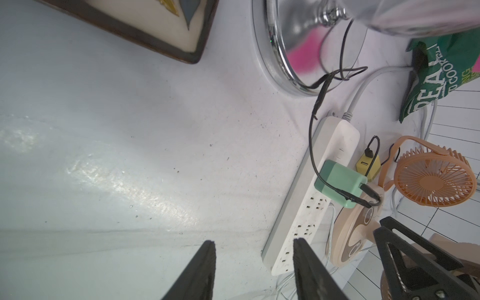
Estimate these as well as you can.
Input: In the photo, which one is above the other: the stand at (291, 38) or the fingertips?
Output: the stand at (291, 38)
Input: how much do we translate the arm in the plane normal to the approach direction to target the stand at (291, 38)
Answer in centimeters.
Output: 4.1 cm right / 10.3 cm up
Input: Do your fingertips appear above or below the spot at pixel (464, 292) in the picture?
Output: above
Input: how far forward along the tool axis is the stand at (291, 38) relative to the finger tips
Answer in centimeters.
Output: 10.9 cm
